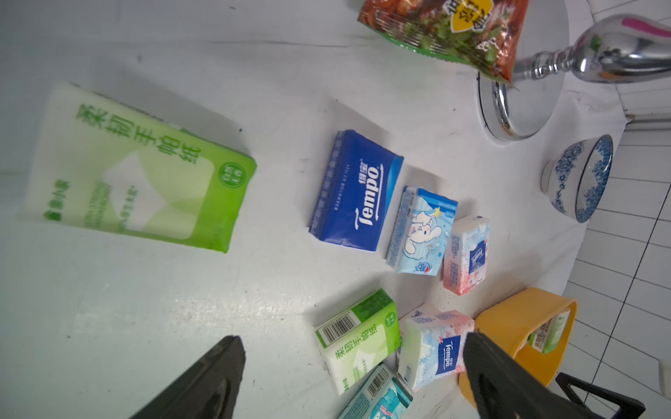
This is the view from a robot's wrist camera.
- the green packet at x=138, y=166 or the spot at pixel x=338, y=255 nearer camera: the green packet at x=138, y=166
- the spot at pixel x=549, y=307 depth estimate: 36.4 centimetres
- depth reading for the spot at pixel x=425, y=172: 23.3 centimetres
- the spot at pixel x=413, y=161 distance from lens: 22.2 centimetres
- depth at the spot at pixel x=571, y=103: 36.9 centimetres
